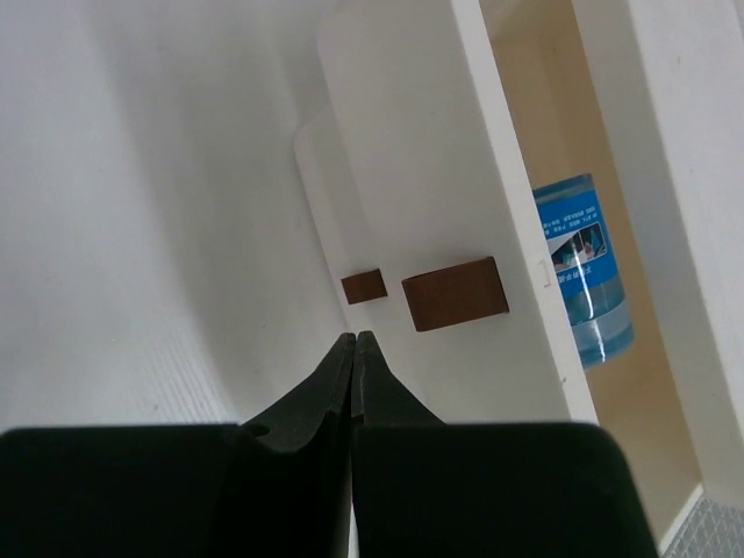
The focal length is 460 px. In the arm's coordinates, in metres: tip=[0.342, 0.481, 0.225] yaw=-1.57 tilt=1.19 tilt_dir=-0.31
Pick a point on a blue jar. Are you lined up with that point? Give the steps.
Blue jar: pixel (574, 227)
Where the gripper would land if lowered vertically: (189, 361)
Offset right in the image: about 0.070 m
Offset up in the image: about 0.042 m
Image right, in the arm's axes = (cos(yaw), sin(yaw)) = (cos(-1.57), sin(-1.57)) = (0.001, -1.000)
Image up, in the arm's axes = (-sin(yaw), cos(yaw)) = (1.000, 0.001)
Move = offset right * image right + offset up * image up = 0.070 * (0.001, -1.000) + 0.042 * (1.000, 0.001) = (0.042, -0.070) m
Target = tip + move = (0.342, 0.481) + (0.042, -0.070) = (0.384, 0.411) m
Distance to move = sqrt(0.042^2 + (-0.070)^2) = 0.082 m
Lined up (within 0.02 m)? 0.082 >= 0.02, so no
